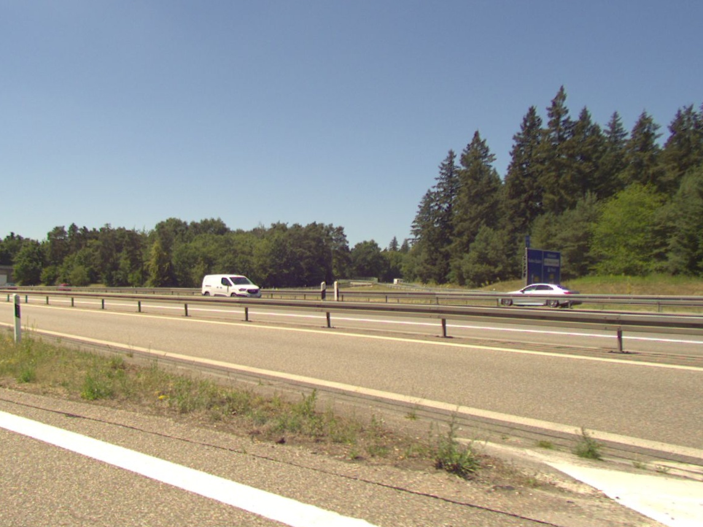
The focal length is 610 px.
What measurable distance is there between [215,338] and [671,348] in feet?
33.3

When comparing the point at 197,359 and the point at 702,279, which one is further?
the point at 702,279

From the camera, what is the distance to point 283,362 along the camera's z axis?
34.1 ft

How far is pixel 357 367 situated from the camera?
32.1 ft

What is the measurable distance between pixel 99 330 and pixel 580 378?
12.9 m

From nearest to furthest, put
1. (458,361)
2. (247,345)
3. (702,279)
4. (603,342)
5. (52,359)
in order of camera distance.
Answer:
(52,359)
(458,361)
(247,345)
(603,342)
(702,279)

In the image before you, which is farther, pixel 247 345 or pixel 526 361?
pixel 247 345

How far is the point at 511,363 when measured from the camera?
1062 centimetres

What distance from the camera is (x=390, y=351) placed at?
12.2m

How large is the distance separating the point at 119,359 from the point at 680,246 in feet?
289

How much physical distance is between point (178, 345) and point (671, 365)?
9.04 m

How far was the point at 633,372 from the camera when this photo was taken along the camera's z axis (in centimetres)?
985

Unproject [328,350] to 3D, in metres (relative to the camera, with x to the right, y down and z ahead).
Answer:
(-0.49, 1.66, 11.99)

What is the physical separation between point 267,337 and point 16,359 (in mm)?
6662

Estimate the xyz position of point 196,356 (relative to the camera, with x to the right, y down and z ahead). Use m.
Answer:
(-2.85, 1.66, 10.97)

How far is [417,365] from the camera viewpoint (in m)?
10.1

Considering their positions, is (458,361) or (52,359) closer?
(52,359)

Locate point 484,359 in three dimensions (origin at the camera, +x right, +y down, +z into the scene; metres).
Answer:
(2.22, 1.61, 10.94)

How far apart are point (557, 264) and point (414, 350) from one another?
204 ft

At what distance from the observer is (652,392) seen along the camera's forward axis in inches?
317

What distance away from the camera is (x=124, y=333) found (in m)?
16.1

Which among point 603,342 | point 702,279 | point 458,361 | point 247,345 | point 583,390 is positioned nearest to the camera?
point 583,390

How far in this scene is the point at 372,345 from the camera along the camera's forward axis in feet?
43.1
